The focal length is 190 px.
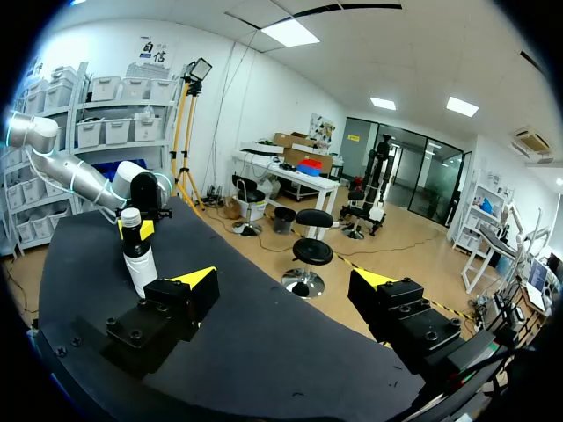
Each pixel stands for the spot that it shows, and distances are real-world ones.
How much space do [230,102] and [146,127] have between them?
136.4 centimetres

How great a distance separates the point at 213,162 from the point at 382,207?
2.832 m

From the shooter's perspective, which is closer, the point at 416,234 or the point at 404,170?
the point at 416,234

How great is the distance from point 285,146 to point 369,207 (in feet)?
5.607

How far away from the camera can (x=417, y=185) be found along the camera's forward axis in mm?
4022

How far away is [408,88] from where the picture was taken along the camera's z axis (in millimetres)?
2124

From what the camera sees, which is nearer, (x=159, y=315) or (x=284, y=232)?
(x=159, y=315)

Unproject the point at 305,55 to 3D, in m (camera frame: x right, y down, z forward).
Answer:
(0.306, -2.423, 2.176)

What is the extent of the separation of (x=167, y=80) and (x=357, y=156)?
16.146ft

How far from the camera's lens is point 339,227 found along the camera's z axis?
8.796 feet

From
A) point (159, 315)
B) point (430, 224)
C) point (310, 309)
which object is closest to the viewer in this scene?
point (159, 315)

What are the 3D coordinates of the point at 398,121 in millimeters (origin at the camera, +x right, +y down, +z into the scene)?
(3065, -2380, 3958)

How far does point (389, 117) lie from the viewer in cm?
406.7

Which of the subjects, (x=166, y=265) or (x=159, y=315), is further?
(x=166, y=265)

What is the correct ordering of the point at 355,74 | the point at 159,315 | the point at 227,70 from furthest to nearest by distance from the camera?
the point at 355,74, the point at 227,70, the point at 159,315

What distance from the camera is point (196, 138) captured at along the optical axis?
2118mm

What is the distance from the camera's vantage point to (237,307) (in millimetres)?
349

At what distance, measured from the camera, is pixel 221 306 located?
0.340m

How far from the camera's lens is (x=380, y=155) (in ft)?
8.027

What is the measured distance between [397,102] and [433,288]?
11.649 ft

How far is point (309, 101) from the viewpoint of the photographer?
3.454 metres

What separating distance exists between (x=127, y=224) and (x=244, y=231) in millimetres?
1894

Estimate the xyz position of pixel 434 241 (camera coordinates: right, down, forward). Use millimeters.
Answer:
(2851, 621, 2700)
